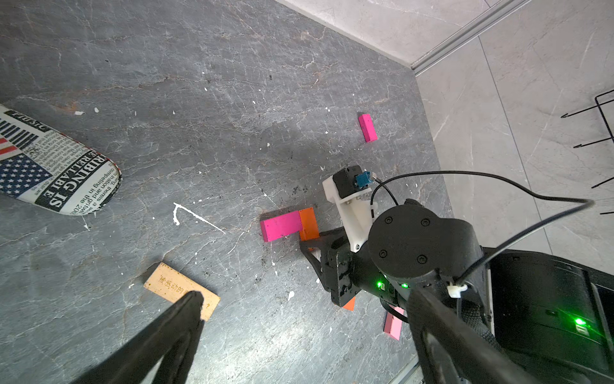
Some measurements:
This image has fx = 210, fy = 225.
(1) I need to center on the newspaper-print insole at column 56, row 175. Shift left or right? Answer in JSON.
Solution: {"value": "left"}
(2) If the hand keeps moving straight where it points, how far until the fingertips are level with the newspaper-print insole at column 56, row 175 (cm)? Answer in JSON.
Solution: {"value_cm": 10}
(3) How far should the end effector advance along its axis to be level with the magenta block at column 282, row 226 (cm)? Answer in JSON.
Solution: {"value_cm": 19}
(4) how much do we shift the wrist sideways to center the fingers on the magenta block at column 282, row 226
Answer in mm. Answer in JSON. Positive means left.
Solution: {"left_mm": 34}
